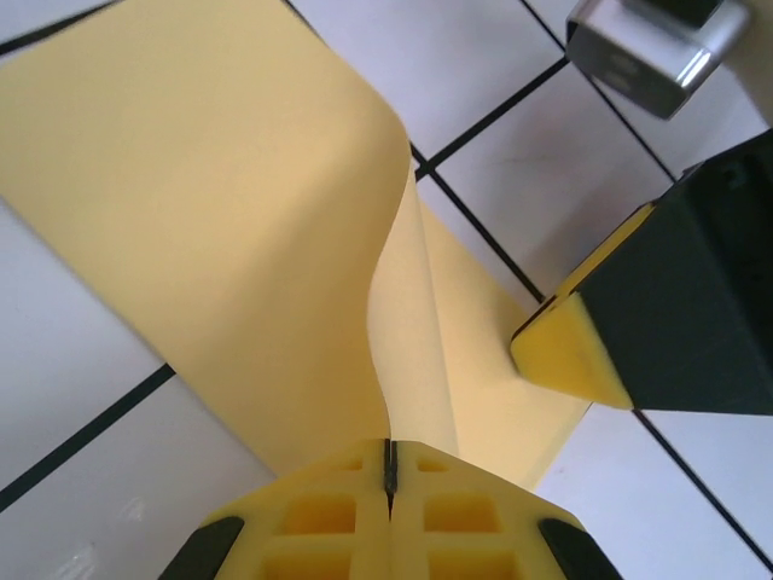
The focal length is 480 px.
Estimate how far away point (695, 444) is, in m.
0.180
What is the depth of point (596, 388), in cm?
13.3
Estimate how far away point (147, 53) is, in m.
0.147
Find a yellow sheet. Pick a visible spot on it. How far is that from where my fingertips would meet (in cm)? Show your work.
Where the fingertips would meet: at (391, 466), depth ≈ 9.4 cm
Yellow sheet: at (208, 166), depth ≈ 14.5 cm
Ahead = object depth - fingertip depth = 14.5 - 9.4 = 5.1 cm
Right of the fingertips ≈ -5.5 cm
Down from the fingertips ≈ -7.3 cm
Distance = sqrt(ahead^2 + right^2 + down^2) = sqrt(5.1^2 + (-5.5)^2 + (-7.3)^2) = 10.5 cm
